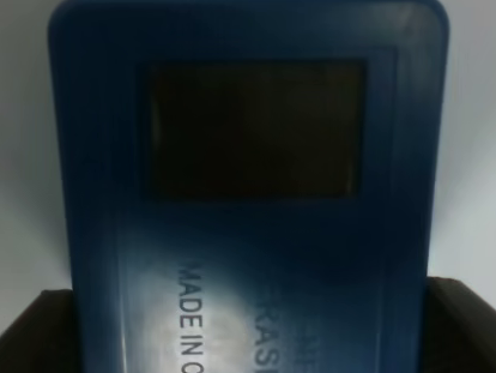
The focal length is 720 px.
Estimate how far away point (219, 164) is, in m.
0.097
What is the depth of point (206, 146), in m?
0.096
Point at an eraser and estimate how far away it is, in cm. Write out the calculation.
Position in the image: (248, 173)
Endpoints: (66, 202), (431, 202)
Size in pixels = 431 - 66 = 365 px
Real size ~ 5.0 cm
Depth = focal length * real size / size in pixels = 720 * 5.0 / 365 = 9.9 cm
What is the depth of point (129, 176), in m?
0.097
